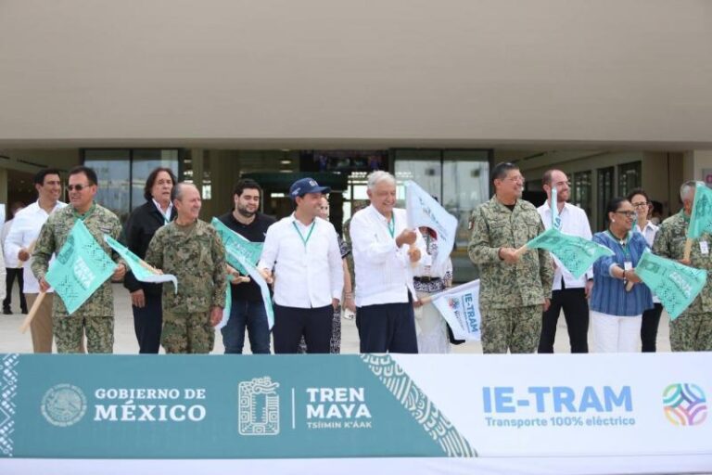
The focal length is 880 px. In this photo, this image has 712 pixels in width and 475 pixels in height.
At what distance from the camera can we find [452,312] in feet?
24.5

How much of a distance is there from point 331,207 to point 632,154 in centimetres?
921

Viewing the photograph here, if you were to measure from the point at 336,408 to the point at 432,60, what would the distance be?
14.0 m

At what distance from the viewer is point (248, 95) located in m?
18.0

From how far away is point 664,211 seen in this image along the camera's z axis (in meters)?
21.0

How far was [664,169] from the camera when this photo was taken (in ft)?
69.5

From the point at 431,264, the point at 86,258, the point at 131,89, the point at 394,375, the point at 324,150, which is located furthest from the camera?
the point at 324,150

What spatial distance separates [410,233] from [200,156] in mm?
16151

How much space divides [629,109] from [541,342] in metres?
11.8

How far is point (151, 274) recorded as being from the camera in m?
5.88

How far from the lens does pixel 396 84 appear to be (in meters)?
18.2

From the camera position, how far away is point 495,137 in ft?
60.1

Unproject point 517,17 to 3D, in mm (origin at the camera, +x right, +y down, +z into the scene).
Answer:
(3317, -4515, 18109)

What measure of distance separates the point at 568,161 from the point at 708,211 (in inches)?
784

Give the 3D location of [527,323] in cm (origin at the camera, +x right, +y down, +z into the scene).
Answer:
(124, 62, 640)

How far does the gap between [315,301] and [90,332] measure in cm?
160

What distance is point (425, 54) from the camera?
18109 mm

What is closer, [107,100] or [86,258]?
[86,258]

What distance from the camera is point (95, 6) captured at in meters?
17.8

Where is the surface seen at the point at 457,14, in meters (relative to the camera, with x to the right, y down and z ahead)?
(2.08, -4.56, 18.08)

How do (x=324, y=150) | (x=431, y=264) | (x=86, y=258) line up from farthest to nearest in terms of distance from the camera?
(x=324, y=150) > (x=431, y=264) > (x=86, y=258)

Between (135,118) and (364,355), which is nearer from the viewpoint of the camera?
(364,355)

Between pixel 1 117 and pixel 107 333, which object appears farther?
pixel 1 117
